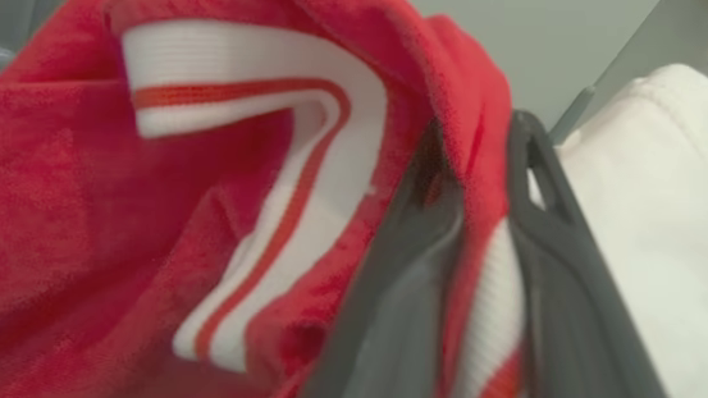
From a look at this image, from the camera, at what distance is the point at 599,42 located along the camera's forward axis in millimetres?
1112

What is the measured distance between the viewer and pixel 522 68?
1.054 meters

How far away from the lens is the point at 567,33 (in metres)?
1.045

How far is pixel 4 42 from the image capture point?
2.101 ft

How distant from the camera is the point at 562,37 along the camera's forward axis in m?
1.051
